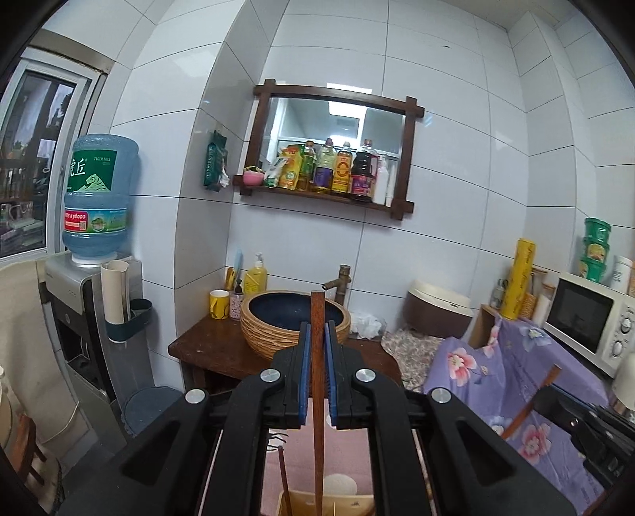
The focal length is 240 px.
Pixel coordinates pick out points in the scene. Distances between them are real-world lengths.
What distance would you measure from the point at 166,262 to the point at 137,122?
556 millimetres

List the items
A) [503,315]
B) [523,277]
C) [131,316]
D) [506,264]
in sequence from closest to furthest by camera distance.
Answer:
1. [131,316]
2. [523,277]
3. [503,315]
4. [506,264]

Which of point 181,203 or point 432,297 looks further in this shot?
point 432,297

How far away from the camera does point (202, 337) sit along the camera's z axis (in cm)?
77.8

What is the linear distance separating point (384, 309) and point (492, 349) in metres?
0.539

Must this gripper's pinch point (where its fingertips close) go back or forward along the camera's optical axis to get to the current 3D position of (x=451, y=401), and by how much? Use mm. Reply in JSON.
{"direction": "back", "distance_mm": 72}

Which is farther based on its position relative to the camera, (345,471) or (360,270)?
(360,270)

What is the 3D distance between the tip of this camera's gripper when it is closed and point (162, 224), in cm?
74.5

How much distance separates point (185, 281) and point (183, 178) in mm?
351

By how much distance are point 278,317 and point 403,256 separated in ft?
1.927

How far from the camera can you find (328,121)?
93.9 centimetres

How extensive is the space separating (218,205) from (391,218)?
2.372 feet

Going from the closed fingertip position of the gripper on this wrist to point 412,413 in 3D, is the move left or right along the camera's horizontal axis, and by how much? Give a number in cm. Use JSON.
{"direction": "right", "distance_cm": 3.0}

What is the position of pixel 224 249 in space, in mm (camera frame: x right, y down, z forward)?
(-423, -77, 1037)

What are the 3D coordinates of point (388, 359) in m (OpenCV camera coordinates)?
(0.265, 0.347, 0.839)

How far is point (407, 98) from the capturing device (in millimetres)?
842

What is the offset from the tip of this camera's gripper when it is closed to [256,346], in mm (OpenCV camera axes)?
(-190, 210, 573)

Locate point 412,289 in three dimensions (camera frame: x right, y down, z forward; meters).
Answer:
(0.372, 0.090, 0.903)

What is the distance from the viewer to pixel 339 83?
0.885 m

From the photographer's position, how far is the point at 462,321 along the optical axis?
0.808 meters

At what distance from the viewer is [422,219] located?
0.980 metres

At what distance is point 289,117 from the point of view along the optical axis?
3.113 ft

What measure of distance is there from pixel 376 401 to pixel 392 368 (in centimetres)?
82.4

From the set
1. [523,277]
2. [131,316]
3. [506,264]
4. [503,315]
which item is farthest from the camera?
[506,264]

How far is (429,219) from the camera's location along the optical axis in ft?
3.208

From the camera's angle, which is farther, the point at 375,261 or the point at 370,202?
the point at 375,261

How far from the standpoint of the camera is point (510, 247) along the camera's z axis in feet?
3.146
